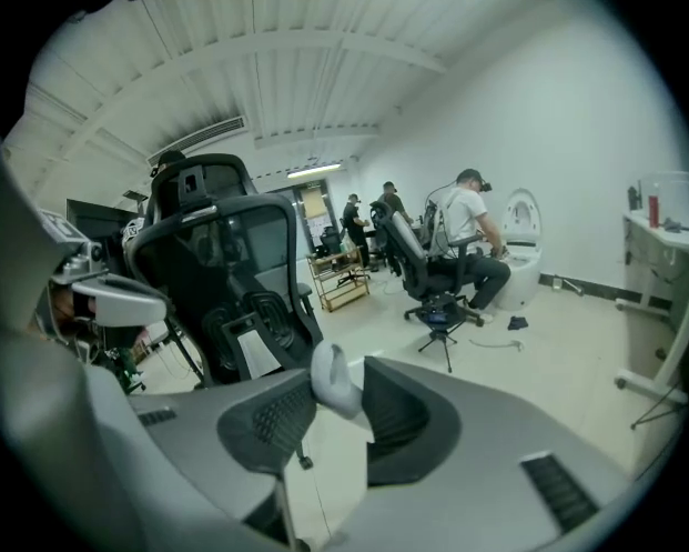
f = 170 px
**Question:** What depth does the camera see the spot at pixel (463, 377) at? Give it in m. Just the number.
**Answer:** 0.79

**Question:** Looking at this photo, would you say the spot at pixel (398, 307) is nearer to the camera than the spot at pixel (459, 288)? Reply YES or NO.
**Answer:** NO.

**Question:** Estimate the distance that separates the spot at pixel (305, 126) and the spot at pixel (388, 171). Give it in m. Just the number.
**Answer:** 1.82

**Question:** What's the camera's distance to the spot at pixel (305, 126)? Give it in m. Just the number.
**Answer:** 2.26

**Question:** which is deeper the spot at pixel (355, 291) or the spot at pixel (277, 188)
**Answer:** spot at pixel (277, 188)

